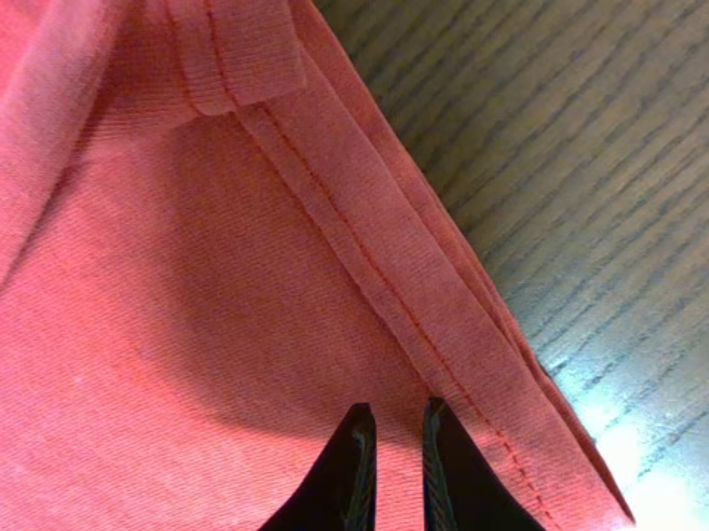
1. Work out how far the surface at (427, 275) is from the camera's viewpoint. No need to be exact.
10 centimetres.
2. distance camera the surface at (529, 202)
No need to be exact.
9 centimetres.
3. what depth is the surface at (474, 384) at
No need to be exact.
10 centimetres.
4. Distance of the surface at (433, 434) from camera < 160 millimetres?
Yep.
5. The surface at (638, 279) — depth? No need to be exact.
9 centimetres.
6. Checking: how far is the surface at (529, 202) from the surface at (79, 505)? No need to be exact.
12 centimetres.
